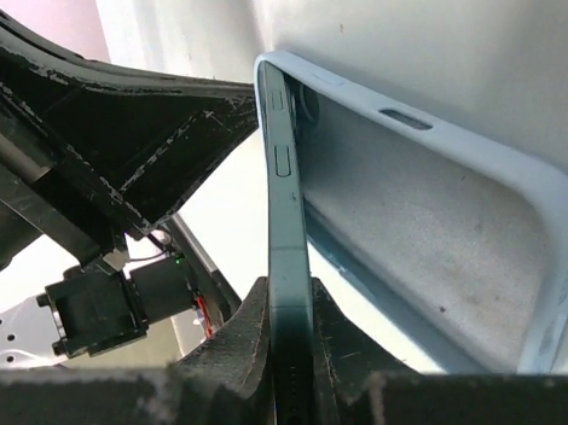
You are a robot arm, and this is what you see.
The teal phone at x=282, y=180 lies at a distance from the light blue phone case at x=436, y=216 of about 47 millimeters.
Comparing point x=543, y=290 and the light blue phone case at x=436, y=216, the smaller distance from the camera belongs to point x=543, y=290.
Point x=464, y=333 sits 144 millimeters from the camera.
The depth of the teal phone at x=282, y=180 is 138 millimeters.
